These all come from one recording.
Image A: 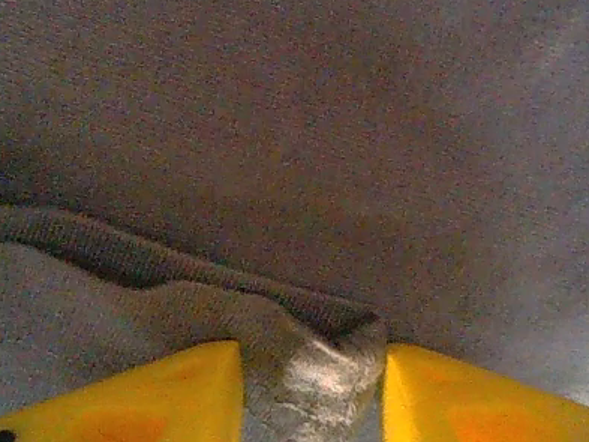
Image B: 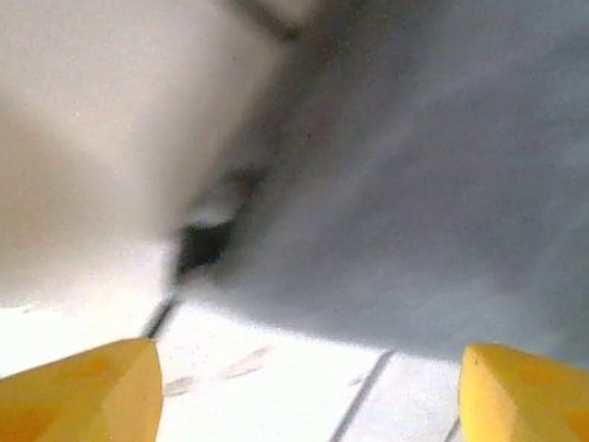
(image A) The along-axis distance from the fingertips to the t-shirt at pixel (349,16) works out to 0.3 inches.
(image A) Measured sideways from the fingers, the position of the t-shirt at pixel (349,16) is 0.2 inches to the right.
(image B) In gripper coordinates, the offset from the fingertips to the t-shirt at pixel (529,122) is 2.4 inches to the right, 0.4 inches up and 3.1 inches forward.
